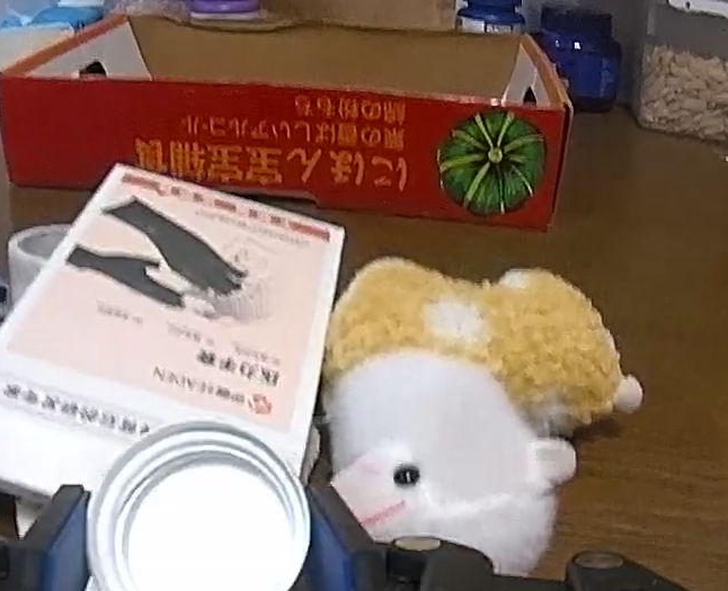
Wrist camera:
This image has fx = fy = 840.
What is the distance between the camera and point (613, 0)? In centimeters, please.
72.2cm
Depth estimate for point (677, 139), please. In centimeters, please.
65.7cm
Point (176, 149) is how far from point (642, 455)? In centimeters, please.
29.7cm
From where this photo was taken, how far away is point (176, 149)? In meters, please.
0.453m
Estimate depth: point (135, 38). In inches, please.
25.4in
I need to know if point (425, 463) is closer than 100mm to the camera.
No
